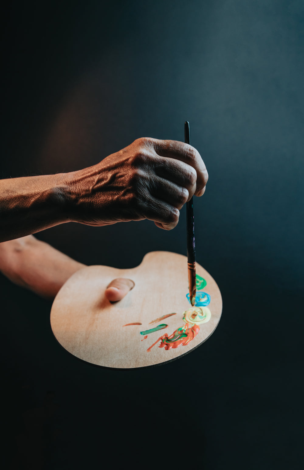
[INFO] estimated depth of the wooden palette: 38.3 cm
[INFO] distance from camera to the paintbrush: 34.1 cm
[INFO] point <241, 23> camera range: 47.2 cm
[INFO] point <194, 20> vs point <167, 288> farther: point <194, 20>
[INFO] distance from the wooden palette at <139, 305> to the paintbrush at <190, 236>: 10.4 cm
[INFO] point <22, 1> distance from lens: 49.9 cm
[INFO] point <241, 23>–point <194, 20> distance: 6.7 cm
[INFO] true distance point <22, 1> to point <167, 288>: 47.5 cm
